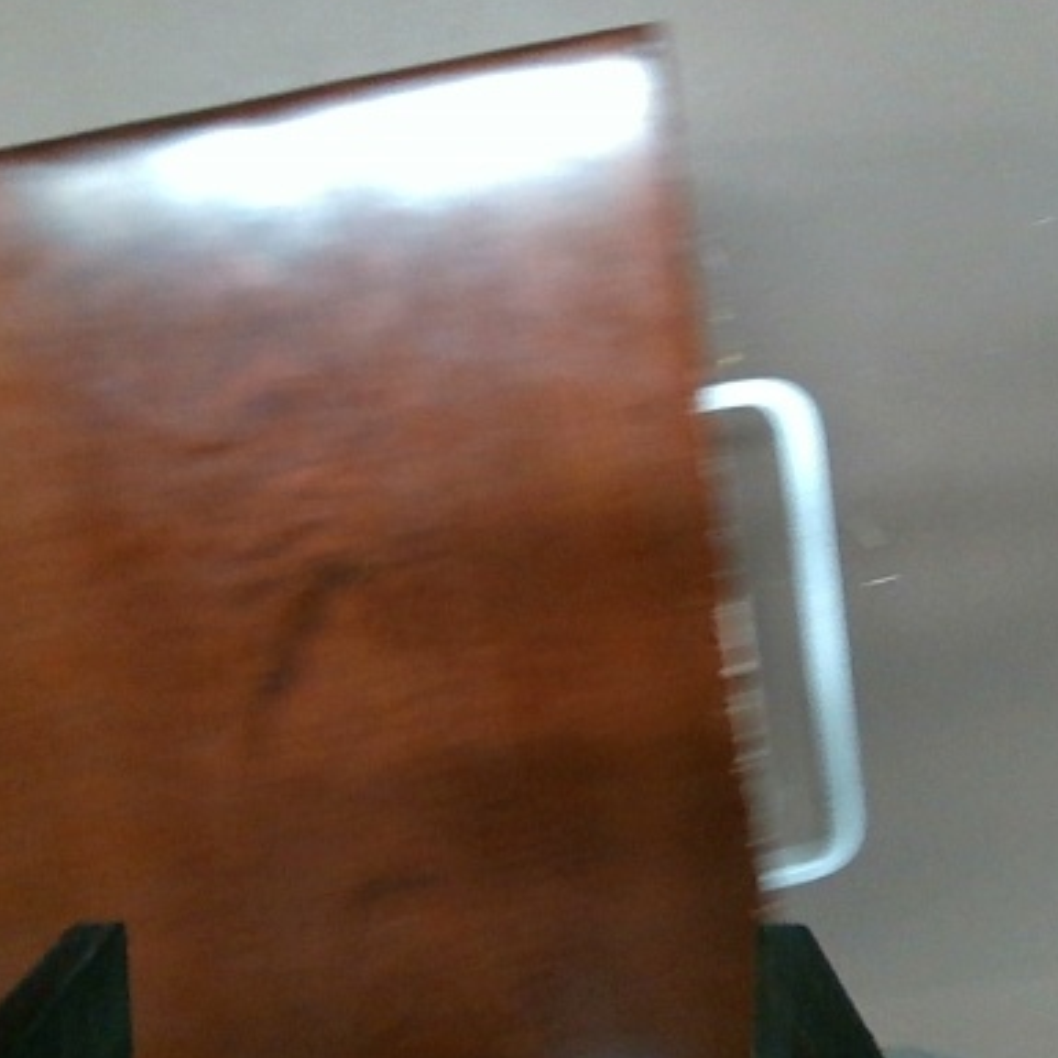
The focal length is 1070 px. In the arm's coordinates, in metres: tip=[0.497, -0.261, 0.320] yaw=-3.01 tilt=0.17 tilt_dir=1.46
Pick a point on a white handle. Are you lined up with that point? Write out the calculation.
White handle: pixel (803, 460)
Going straight down, the gripper lands at: (487, 674)
Offset right in the image: about 0.129 m
Offset up in the image: about 0.019 m
Image right, in the arm's axes = (cos(yaw), sin(yaw)) = (cos(-3.01), sin(-3.01)) = (-0.991, -0.131)
Image up, in the arm's axes = (-sin(yaw), cos(yaw)) = (0.131, -0.991)
Move = offset right * image right + offset up * image up = 0.129 * (-0.991, -0.131) + 0.019 * (0.131, -0.991) = (-0.125, -0.036) m
Goal = tip + move = (0.497, -0.261) + (-0.125, -0.036) = (0.372, -0.297) m
Distance to move = sqrt((-0.125)^2 + (-0.036)^2) = 0.130 m
Lined up (within 0.02 m)? 0.130 >= 0.02, so no
